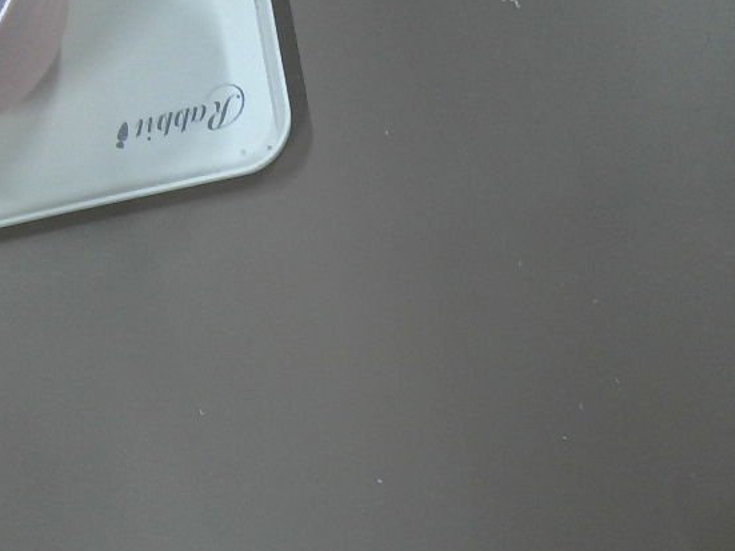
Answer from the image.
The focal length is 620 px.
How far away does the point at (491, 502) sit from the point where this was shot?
34.9 cm
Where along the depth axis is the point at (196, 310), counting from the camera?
38.3 cm
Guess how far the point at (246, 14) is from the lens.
40.0 cm
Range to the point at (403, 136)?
38.3 cm
